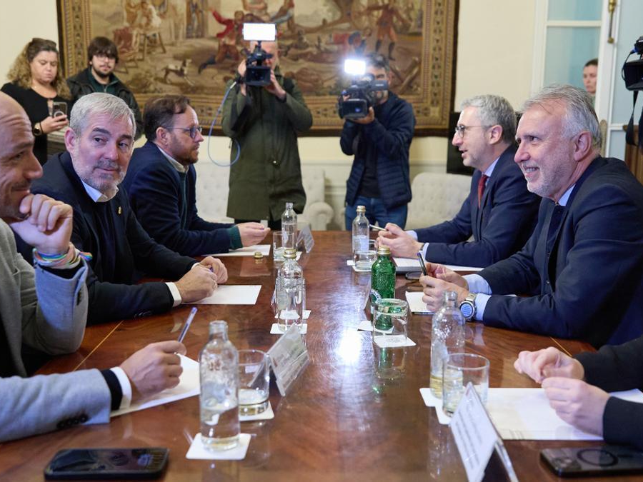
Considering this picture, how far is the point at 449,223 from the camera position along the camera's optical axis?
12.0ft

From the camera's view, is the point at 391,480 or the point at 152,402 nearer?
the point at 391,480

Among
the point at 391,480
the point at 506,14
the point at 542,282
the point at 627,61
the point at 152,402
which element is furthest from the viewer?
the point at 506,14

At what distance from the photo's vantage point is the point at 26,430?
1.20 m

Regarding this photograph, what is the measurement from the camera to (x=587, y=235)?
1.94 m

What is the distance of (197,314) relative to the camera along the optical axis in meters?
2.04

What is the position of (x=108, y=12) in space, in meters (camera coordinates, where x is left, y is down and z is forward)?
(1.78, -1.92, 6.05)

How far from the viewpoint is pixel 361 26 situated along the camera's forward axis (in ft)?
19.8

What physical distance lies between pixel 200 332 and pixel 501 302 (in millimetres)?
807

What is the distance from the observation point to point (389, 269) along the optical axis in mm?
2074

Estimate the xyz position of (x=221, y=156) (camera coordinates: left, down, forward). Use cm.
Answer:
(87, -73, 624)

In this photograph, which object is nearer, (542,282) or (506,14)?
(542,282)

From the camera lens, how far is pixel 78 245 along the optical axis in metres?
2.18

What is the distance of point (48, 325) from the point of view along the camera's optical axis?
1632mm

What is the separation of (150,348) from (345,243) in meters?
1.97

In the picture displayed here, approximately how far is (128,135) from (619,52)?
11.0ft

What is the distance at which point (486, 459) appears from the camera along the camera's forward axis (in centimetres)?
101

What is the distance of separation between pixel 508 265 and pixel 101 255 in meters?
1.40

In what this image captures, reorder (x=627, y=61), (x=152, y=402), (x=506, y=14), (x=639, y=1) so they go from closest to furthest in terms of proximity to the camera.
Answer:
(x=152, y=402)
(x=627, y=61)
(x=639, y=1)
(x=506, y=14)

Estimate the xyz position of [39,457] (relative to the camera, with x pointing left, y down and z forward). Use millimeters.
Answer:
(448, 344, 1149)

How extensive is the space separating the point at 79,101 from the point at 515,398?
180cm

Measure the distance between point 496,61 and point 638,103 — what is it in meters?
1.71

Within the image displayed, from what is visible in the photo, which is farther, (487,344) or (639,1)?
(639,1)
